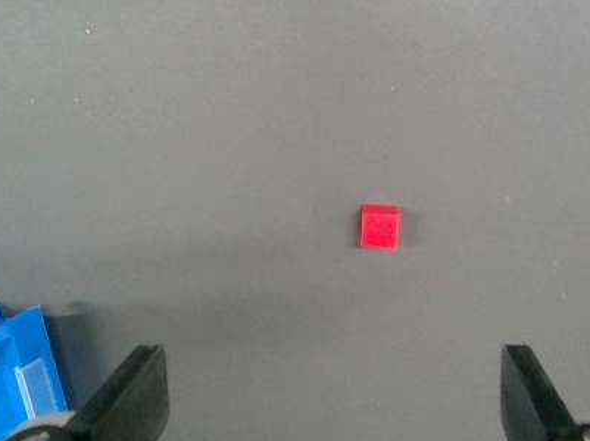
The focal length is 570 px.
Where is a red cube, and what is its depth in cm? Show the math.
Location: (381, 225)
Edges: (380, 205), (380, 249)
Apparent size = 249 - 205 = 44 px
True size: about 4.6 cm
Depth = focal length * true size / apparent size = 570 * 4.6 / 44 = 59.6 cm
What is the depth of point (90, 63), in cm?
57.3
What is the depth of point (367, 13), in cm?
56.2
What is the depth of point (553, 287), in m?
0.603
